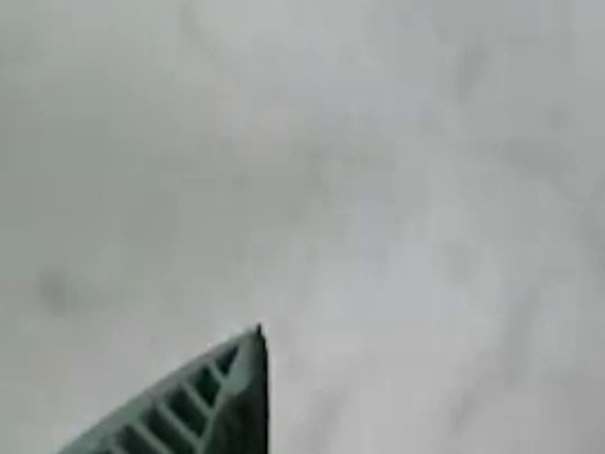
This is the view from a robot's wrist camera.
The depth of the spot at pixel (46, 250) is 18.8 cm.
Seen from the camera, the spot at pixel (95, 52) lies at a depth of 19.2 cm.
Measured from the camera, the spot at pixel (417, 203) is 18.7 cm away.
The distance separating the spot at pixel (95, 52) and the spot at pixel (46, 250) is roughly 3.8 cm.
